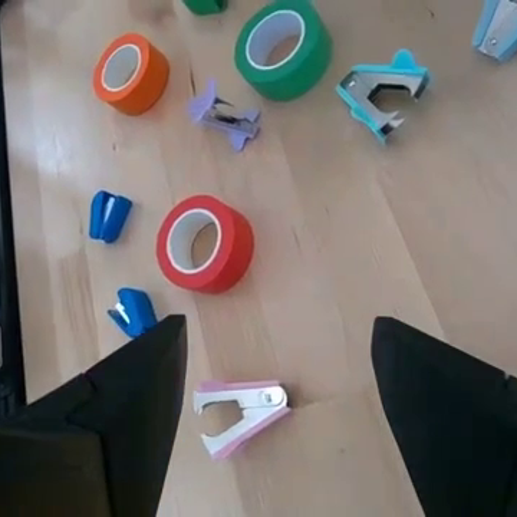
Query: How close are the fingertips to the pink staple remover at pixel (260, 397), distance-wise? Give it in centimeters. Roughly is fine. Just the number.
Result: 17
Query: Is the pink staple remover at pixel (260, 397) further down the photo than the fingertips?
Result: yes
